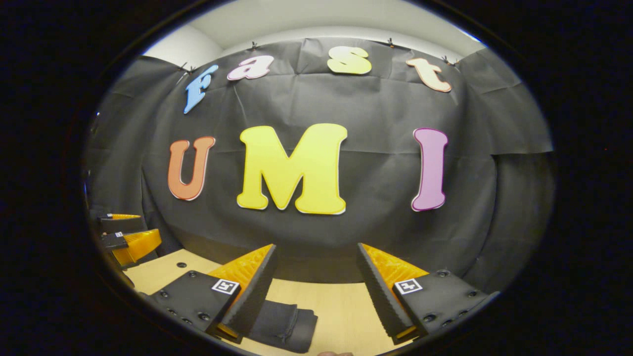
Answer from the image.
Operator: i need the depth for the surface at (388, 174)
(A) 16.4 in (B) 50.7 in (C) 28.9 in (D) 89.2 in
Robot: (A) 16.4 in
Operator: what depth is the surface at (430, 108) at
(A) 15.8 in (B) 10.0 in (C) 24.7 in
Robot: (A) 15.8 in
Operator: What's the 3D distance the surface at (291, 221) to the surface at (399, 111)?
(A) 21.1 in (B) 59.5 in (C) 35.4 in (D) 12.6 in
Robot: (A) 21.1 in
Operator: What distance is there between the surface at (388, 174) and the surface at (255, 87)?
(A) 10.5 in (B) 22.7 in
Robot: (B) 22.7 in
